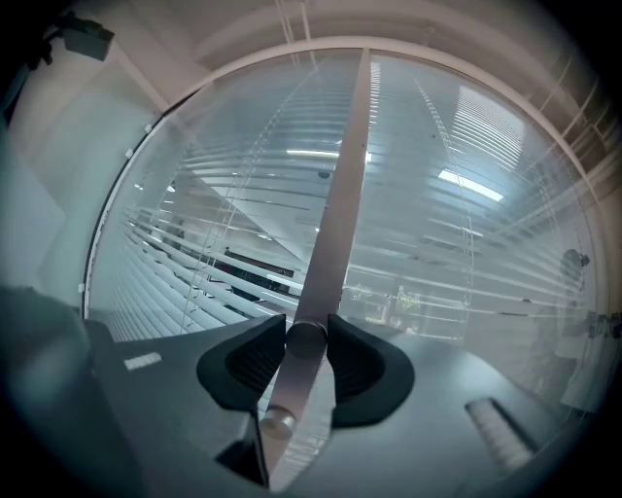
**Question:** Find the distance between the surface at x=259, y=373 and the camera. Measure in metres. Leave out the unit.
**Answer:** 0.07

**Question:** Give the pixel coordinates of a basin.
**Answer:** no basin in view

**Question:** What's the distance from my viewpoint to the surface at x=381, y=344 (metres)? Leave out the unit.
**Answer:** 0.06

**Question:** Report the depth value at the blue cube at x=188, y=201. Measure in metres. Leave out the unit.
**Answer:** not found

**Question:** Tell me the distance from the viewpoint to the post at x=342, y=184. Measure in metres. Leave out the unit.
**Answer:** 0.12

